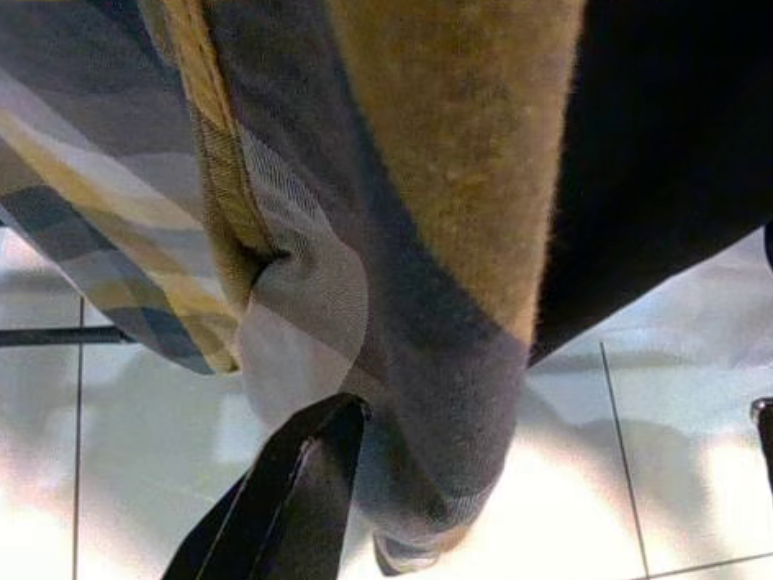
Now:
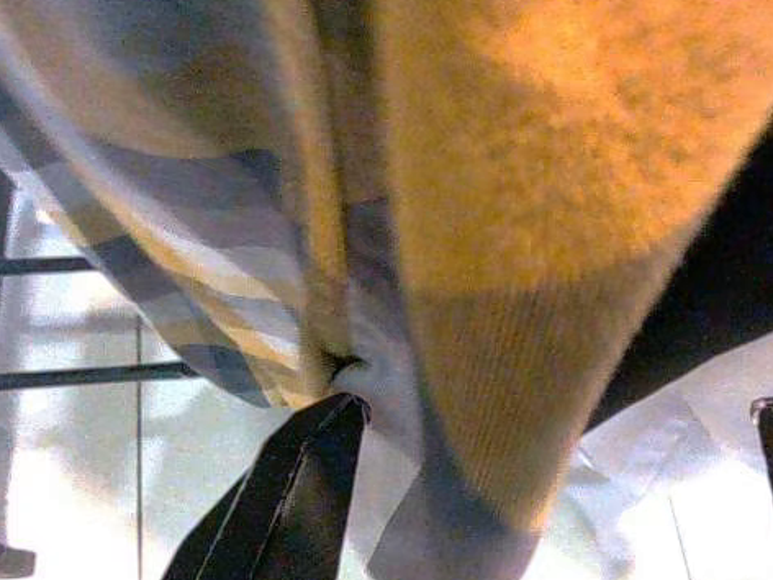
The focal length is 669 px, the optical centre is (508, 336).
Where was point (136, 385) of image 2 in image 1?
[59, 350]
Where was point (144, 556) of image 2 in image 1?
[66, 533]
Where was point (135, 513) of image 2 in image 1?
[57, 488]
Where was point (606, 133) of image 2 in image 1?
moved
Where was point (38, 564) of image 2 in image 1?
out of view
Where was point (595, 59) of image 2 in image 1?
moved
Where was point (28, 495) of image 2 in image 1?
out of view
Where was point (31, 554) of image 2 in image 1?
out of view
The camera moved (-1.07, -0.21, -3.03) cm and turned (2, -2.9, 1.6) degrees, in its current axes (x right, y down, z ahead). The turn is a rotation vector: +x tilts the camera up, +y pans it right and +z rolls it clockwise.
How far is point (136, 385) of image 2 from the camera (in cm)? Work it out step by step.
In image 1: (59, 350)
Lens distortion: small
Without the rotation = (59, 350) rotated by (-2, 2.9, -1.6) degrees = (107, 384)
Parallax in x = 107 - 136 = -29 px
Pixels from centre = 107 - 508 = -401 px
Depth = (focal length × move right - pixels from centre × move ahead) / parallax = (669 × (-1.07) - (-401) × (-3.03)) / (-29) = (-715.83 - 1215.03) / (-29) = -1930.86 / (-29) = 66.6 cm
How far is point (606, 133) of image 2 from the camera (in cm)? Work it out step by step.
In image 1: it moved, so can't triangulate
Depth by eye ≈ 6.3 cm
